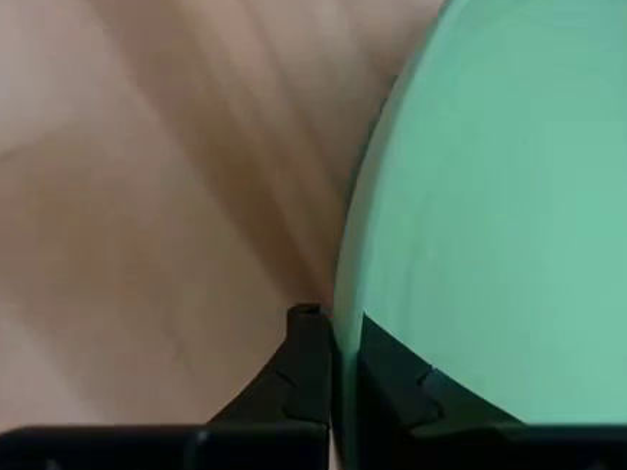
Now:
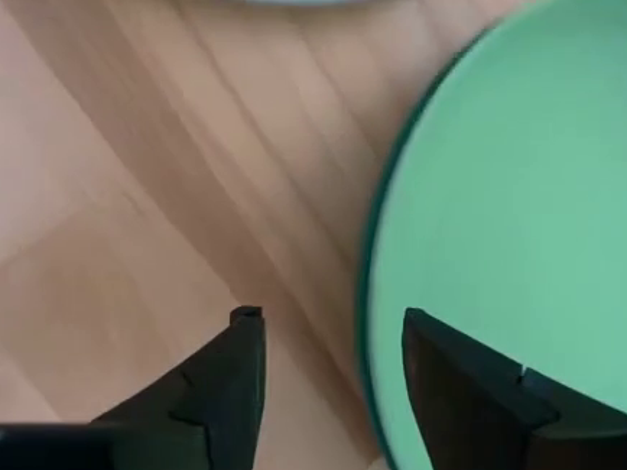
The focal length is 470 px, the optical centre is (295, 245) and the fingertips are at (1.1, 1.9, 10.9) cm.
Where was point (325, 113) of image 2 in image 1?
[333, 27]
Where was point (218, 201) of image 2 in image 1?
[219, 114]
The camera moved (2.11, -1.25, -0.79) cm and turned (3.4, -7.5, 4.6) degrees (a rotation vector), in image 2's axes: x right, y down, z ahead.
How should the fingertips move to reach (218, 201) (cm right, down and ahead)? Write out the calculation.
In image 1: (219, 114)
Lens distortion: small
Without the rotation = (219, 114) rotated by (-3.4, 7.5, -4.6) degrees = (273, 149)
Parallax in x = 273 - 218 = 55 px
Pixels from centre = 273 - 295 = -22 px
Depth = (focal length · move right - pixels from centre · move ahead) / parallax = (470 · 2.11 - (-22) · (-0.79)) / 55 = (991.7 - 17.38) / 55 = 974.32 / 55 = 17.7 cm
Right of the camera = (x - centre x) · depth / focal length = (218 - 295) · 17.7 / 470 = -2.9 cm
Down from the camera = (y - centre y) · depth / focal length = (201 - 245) · 17.7 / 470 = -1.7 cm
From the fingertips = (right, down, depth) - fingertips = (-2.9, -1.7, 17.7) - (1.1, 1.9, 10.9) = (-4.0, -3.6, 6.8) cm
Between the fingers? no
